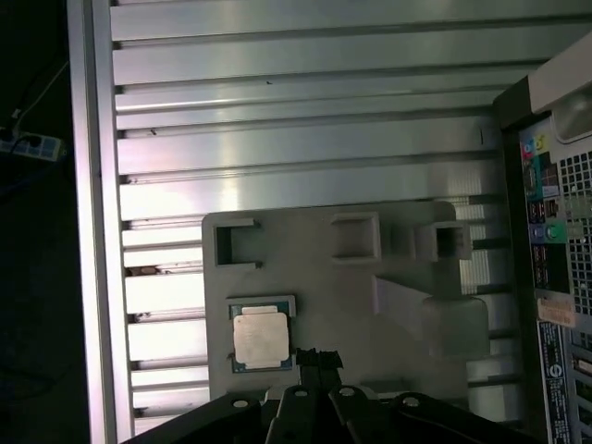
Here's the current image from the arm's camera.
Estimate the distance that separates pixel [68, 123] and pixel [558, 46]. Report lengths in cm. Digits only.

125.7

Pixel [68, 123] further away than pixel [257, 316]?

Yes.

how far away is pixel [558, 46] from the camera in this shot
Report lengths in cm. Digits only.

32.8

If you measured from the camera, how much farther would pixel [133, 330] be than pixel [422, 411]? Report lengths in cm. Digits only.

20.4

